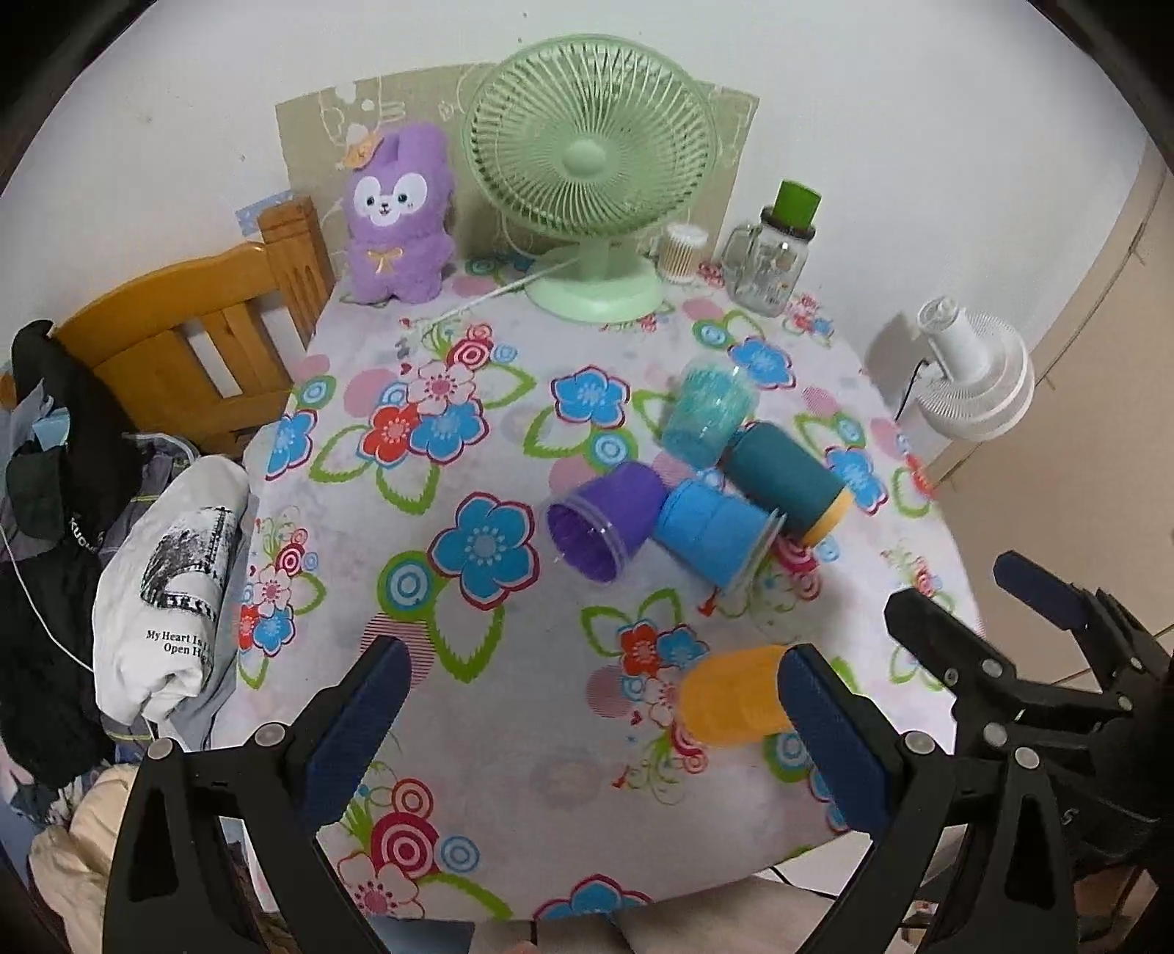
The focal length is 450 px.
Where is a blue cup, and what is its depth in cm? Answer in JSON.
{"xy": [715, 531], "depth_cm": 30.7}
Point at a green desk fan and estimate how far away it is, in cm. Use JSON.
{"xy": [588, 137], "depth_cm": 26.2}
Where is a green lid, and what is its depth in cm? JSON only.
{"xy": [797, 203], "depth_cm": 39.9}
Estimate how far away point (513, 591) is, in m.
0.33
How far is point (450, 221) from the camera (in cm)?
48.8
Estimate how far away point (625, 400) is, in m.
0.43
